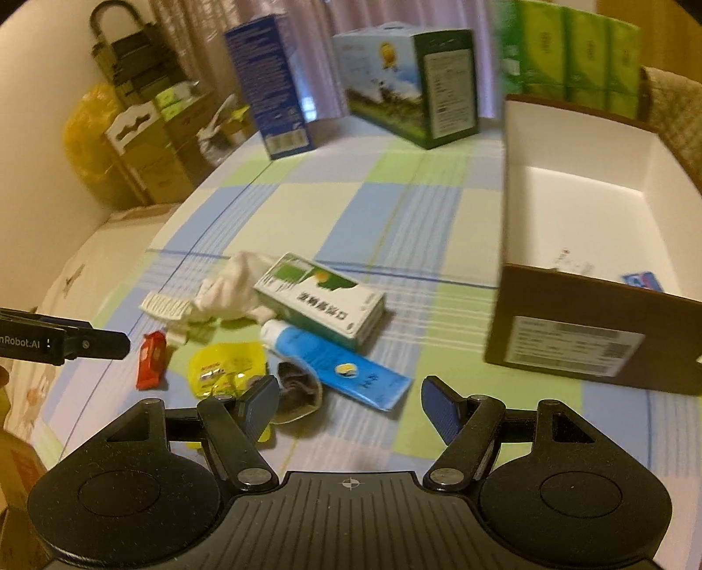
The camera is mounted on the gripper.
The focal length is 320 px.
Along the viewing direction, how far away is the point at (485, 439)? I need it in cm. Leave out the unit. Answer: 7.1
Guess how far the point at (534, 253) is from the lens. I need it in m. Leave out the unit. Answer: 0.315
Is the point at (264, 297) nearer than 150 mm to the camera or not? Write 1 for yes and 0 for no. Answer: 0
